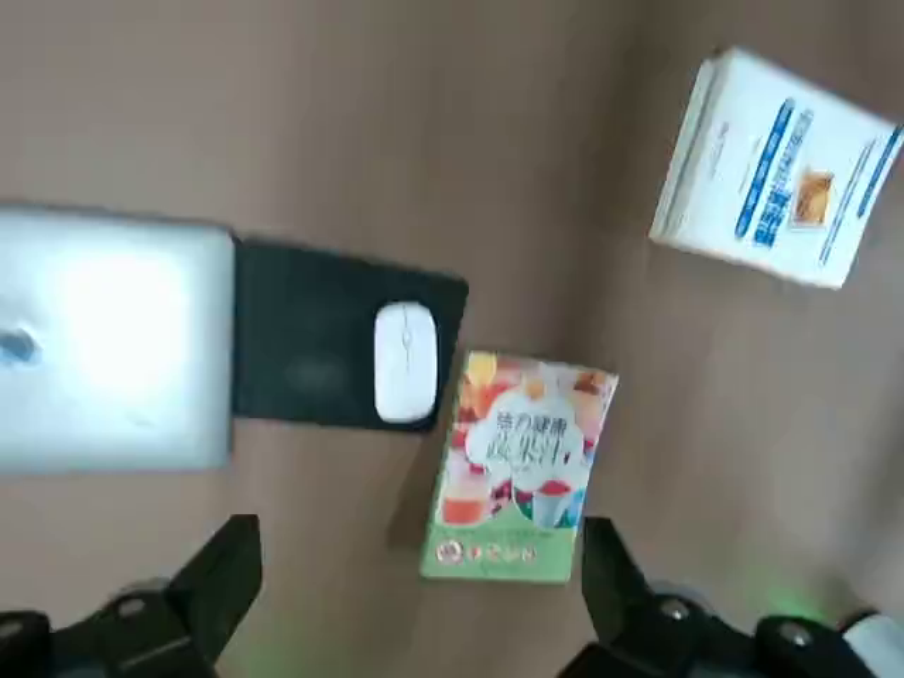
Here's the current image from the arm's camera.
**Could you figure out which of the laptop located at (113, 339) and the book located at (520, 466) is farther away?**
book

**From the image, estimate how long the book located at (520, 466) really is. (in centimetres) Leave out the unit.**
24.5

